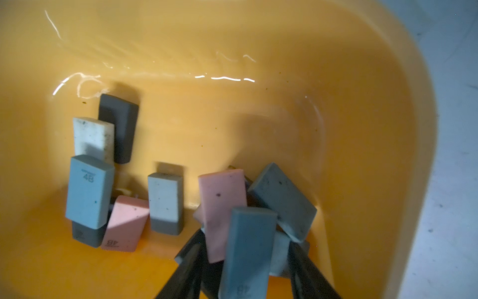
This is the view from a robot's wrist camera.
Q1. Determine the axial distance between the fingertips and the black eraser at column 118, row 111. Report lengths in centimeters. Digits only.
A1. 5.7

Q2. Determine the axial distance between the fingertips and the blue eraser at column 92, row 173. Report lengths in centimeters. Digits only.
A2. 3.0

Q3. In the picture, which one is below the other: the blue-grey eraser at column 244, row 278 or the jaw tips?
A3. the blue-grey eraser at column 244, row 278

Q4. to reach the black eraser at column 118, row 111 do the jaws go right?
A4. no

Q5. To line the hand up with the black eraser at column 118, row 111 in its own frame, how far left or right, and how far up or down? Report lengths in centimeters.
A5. 8.9 left and 6.0 up

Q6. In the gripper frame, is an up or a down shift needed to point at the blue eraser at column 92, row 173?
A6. up

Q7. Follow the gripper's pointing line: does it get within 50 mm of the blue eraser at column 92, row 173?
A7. no

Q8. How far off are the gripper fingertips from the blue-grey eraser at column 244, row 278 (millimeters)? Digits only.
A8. 13

